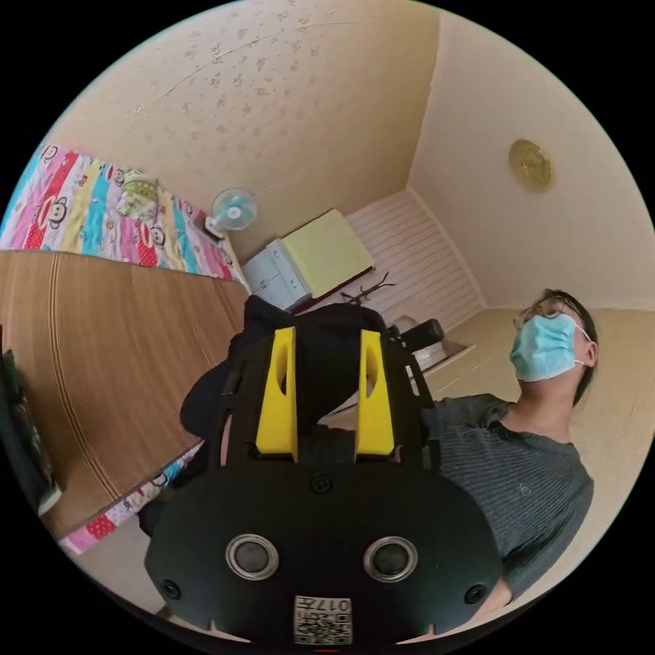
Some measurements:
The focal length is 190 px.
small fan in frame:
Yes
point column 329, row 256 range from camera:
7.5 ft
